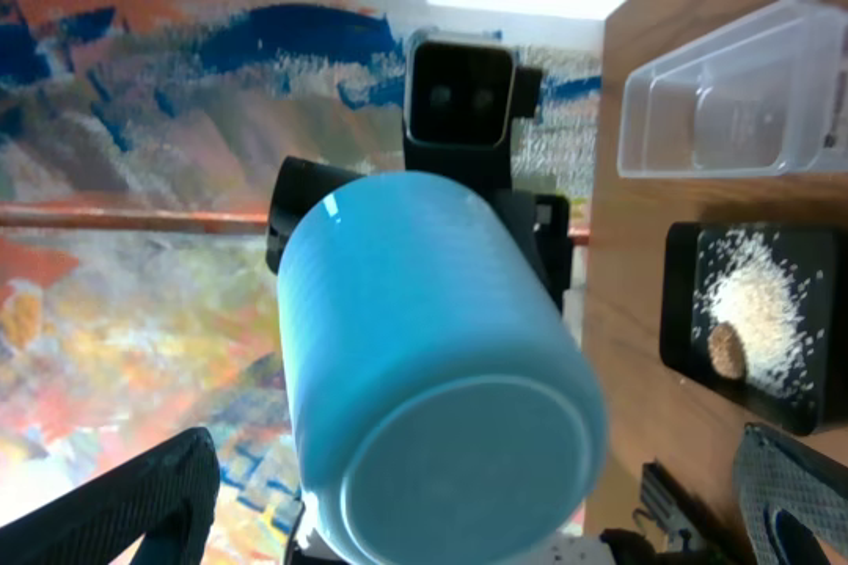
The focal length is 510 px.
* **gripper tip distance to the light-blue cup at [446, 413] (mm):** 20
